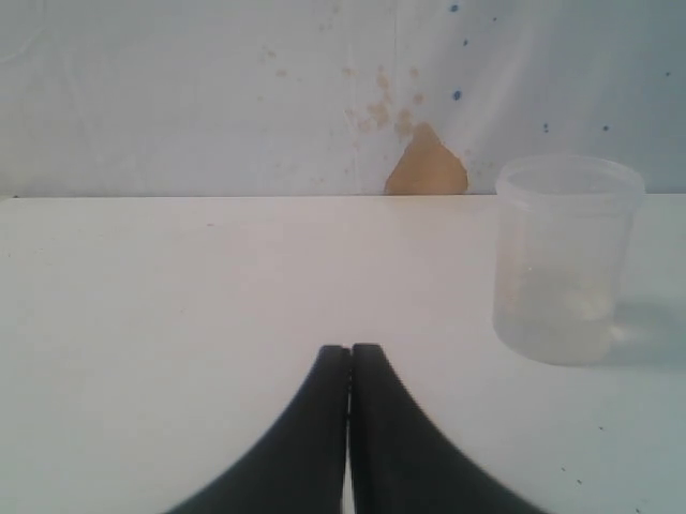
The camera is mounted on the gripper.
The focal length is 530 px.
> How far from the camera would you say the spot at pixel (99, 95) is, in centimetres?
Around 67.7 centimetres
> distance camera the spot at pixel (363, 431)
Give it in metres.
Around 0.087 metres
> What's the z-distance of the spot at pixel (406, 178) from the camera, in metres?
Around 0.704 metres
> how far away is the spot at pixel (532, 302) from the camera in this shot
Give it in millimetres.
Around 391 millimetres
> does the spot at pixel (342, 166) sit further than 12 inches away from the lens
Yes
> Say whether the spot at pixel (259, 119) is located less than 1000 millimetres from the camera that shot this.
Yes
